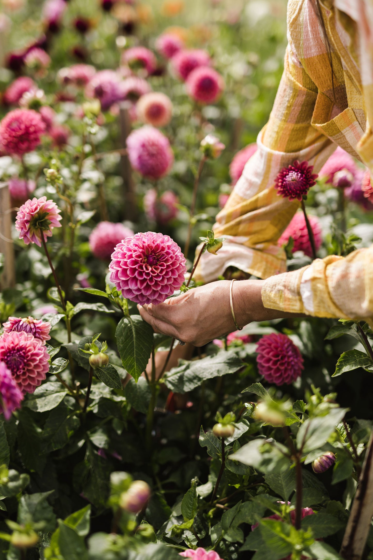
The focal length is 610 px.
The scene depth at the pink pompon dahlia at [148, 267] is 68.8 cm.
From the pink pompon dahlia at [148, 267] to the green leaf at [202, 371] it is 20.2 cm.
The scene depth at the gold bangle bracelet at [232, 304] is 70.8 cm.
For the deep red dahlia at [295, 180] versus the spot at [371, 297], closer to the camera is the spot at [371, 297].
